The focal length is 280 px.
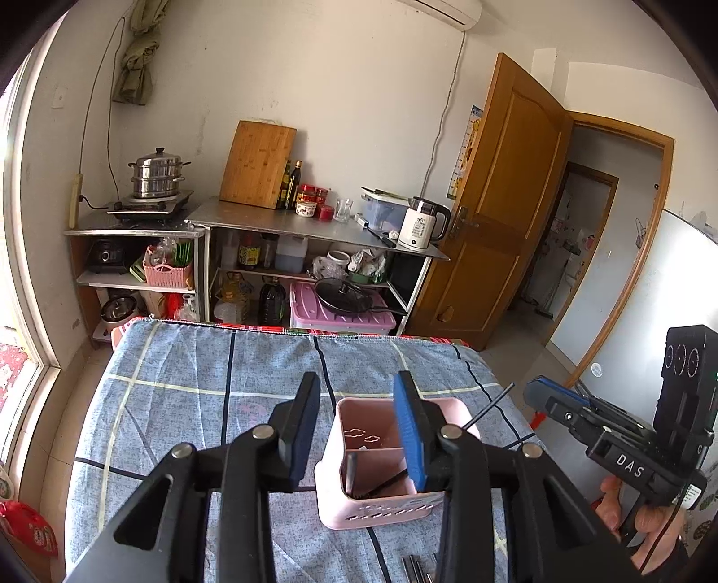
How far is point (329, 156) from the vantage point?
130.8cm

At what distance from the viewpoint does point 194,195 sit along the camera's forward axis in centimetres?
120.0

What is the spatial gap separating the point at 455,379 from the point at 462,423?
285 millimetres

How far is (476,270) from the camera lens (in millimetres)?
1541

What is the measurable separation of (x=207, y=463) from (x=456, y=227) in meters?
1.480

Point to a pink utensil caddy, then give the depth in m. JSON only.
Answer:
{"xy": [386, 502], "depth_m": 0.204}

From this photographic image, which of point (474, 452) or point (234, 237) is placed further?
point (234, 237)

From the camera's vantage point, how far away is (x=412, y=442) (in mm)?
81

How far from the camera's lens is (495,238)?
1.453 m

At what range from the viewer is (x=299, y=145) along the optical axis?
48.65 inches

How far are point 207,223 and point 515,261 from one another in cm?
178.0

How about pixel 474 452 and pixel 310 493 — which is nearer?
pixel 474 452

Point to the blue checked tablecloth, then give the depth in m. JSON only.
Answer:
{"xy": [202, 404], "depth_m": 0.335}

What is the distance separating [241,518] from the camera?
4.6cm

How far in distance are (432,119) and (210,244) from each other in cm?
138.6

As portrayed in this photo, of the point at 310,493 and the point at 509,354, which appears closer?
the point at 310,493

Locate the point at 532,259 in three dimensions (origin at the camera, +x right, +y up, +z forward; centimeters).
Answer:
(215.8, 59.1, 281.7)

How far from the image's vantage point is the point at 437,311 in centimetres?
163.2

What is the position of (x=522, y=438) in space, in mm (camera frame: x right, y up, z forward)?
(319, -248, 415)

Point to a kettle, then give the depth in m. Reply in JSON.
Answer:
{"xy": [422, 229], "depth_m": 1.188}

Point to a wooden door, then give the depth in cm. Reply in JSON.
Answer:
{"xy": [507, 202], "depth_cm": 133.2}
